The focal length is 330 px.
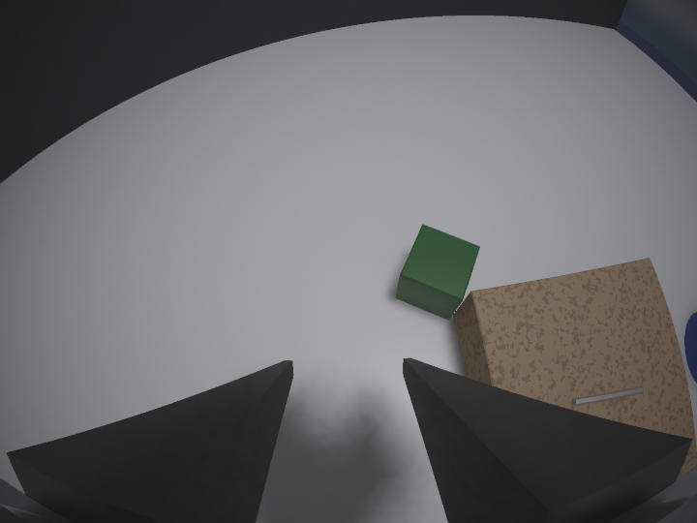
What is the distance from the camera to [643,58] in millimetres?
429

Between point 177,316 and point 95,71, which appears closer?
point 177,316

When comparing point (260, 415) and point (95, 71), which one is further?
point (95, 71)

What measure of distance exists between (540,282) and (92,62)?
60.9 centimetres

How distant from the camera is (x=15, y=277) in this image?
270mm

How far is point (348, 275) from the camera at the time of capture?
0.796ft

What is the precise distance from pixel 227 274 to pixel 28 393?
27.1 cm

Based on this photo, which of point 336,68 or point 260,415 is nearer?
point 260,415

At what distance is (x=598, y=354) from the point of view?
0.154 m

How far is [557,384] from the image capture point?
5.92 inches

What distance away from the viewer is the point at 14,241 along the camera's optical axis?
0.979 ft

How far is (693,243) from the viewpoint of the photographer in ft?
0.749

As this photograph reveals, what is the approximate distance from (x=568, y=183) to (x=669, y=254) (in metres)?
0.142

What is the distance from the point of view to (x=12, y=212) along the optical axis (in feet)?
1.077

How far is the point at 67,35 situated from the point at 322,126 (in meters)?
0.422

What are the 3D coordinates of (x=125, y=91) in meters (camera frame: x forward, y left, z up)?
(0.392, 0.357, 0.272)

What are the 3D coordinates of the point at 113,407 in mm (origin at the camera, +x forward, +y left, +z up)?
(203, 192, -119)
